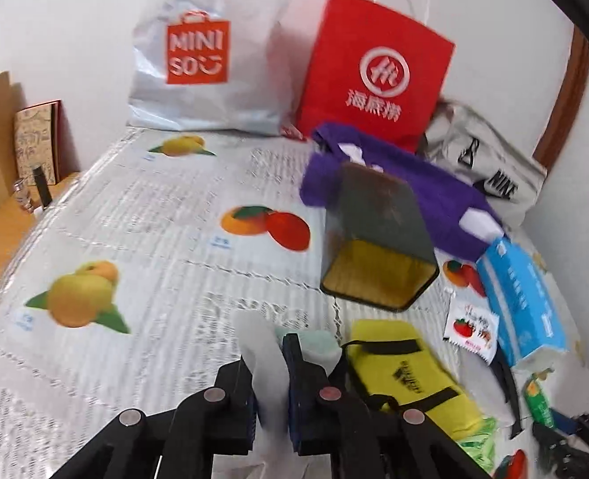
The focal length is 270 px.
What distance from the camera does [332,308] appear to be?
0.666 ft

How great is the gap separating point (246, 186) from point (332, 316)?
170mm

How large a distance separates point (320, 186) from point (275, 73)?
0.192 meters

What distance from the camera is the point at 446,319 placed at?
0.226m

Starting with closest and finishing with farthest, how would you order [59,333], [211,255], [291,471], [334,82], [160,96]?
[291,471]
[59,333]
[211,255]
[160,96]
[334,82]

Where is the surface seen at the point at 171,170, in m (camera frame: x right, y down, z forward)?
(-0.139, -0.083, 0.284)

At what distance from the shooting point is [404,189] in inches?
9.75

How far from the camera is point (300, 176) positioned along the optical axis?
1.106 ft

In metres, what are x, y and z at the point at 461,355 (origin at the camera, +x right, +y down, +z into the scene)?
(0.156, 0.099, 0.199)

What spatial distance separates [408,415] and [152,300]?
0.168m

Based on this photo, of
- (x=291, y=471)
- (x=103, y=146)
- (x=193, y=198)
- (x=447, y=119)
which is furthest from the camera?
(x=103, y=146)

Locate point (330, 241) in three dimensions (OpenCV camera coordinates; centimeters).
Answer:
(2.9, 0.1, 21.8)

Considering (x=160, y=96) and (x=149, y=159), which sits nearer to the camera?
(x=149, y=159)

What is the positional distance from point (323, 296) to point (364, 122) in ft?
1.141

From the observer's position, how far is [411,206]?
0.741 ft

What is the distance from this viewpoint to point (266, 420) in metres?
0.083

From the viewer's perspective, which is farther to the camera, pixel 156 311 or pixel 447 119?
pixel 447 119

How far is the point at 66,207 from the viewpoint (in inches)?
8.01

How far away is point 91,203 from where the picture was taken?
215mm

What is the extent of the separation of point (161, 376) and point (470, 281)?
1.097 ft

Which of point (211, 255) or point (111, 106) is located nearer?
point (211, 255)

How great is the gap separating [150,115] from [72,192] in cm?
18.6

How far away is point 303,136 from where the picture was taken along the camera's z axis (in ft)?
1.465
